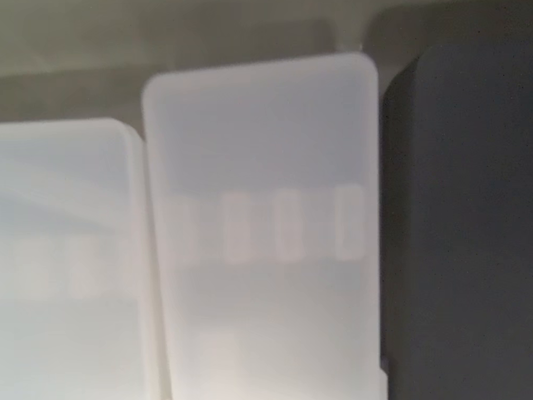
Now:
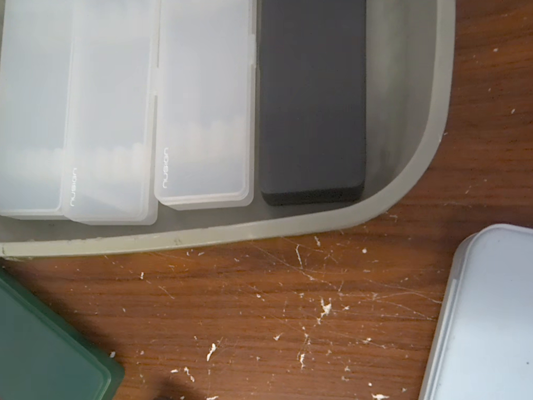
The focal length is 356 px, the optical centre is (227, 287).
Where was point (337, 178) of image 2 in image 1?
out of view
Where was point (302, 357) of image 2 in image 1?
out of view
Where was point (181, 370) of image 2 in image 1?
out of view
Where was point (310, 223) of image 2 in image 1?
out of view
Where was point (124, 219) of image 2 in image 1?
out of view
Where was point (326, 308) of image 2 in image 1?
out of view
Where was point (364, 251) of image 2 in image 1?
out of view
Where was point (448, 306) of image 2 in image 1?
out of view
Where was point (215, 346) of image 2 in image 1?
out of view
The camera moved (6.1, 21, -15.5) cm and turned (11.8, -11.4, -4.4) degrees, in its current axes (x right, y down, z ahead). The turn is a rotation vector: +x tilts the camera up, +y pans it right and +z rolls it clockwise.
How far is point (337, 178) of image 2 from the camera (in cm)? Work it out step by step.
Same point in image 1: out of view, so can't triangulate
Depth ≈ 21.5 cm
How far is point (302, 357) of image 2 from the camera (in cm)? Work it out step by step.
Same point in image 1: out of view, so can't triangulate
Depth ≈ 24.8 cm
